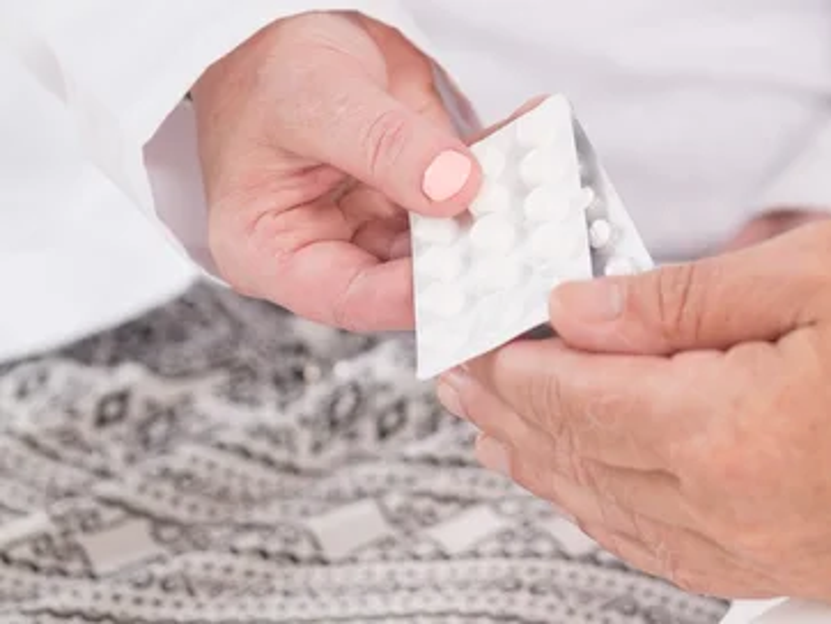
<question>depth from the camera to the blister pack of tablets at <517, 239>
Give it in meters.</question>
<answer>0.523 meters</answer>
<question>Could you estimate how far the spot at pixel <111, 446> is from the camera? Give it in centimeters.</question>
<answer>67.4 centimeters</answer>
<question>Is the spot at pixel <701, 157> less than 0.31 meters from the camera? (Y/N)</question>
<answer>N</answer>
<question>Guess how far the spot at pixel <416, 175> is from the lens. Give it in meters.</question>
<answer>0.535 meters</answer>
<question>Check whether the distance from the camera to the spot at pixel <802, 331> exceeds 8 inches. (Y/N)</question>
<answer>Y</answer>
